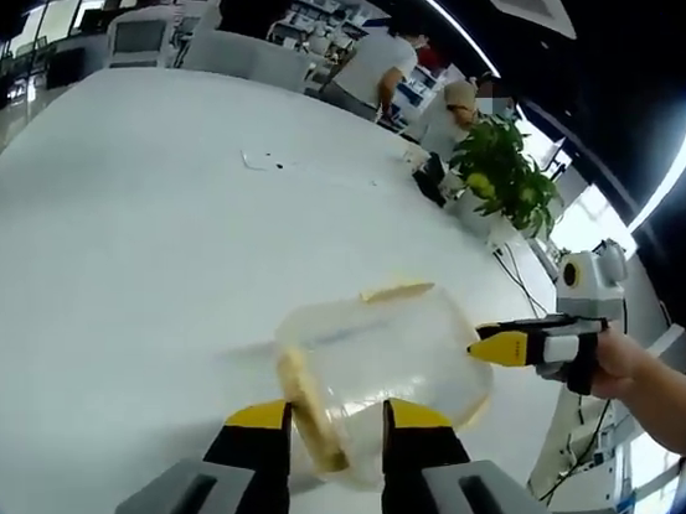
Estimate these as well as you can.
What's the camera's distance to the leafy green plant at [504, 167]?
A: 55.5 centimeters B: 88.7 centimeters
Answer: A: 55.5 centimeters
Depth order question: does the white worktop at [130, 260] come after pixel [512, 385] going away from the camera?
A: No B: Yes
Answer: A: No
how far past the yellow latch at [305, 403] is pixel [397, 249], depth-wise
A: 27.9 centimeters B: 18.9 centimeters C: 12.8 centimeters
Answer: A: 27.9 centimeters
Which has the lower depth value, pixel [478, 275] or pixel [402, 100]?
A: pixel [402, 100] B: pixel [478, 275]
Answer: B: pixel [478, 275]
Along the viewing direction, how far away is pixel [232, 139]?
A: 36.1 centimeters B: 18.4 centimeters
Answer: A: 36.1 centimeters
Between pixel [488, 211] and pixel [441, 119], what's closest to the camera?
A: pixel [488, 211] B: pixel [441, 119]
Answer: A: pixel [488, 211]
